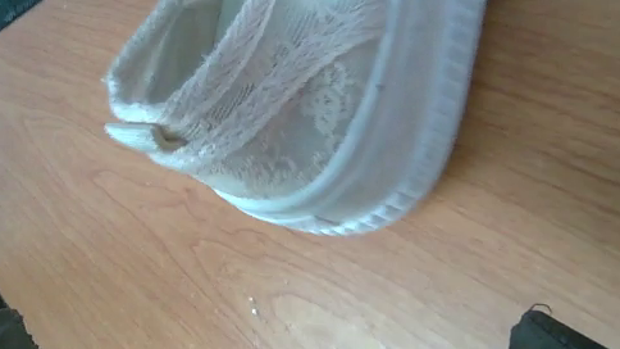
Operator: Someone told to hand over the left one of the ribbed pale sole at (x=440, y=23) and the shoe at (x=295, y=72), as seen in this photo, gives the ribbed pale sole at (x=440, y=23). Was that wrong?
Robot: yes
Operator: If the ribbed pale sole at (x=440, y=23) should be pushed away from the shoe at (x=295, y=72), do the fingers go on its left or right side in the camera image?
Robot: left
